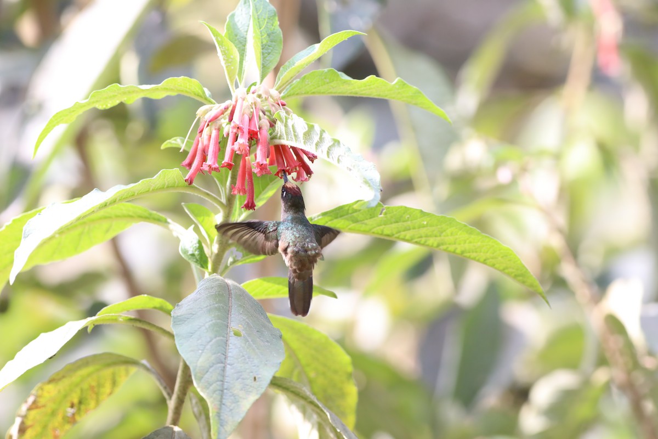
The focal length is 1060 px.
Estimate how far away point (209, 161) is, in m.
0.621
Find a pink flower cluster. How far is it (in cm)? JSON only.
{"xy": [240, 141], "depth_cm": 60.7}
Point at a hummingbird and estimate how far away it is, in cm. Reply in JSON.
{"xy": [286, 243], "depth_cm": 67.0}
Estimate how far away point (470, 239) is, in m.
0.664
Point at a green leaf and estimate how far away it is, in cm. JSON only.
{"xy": [430, 236], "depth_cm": 66.5}
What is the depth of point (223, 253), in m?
0.679
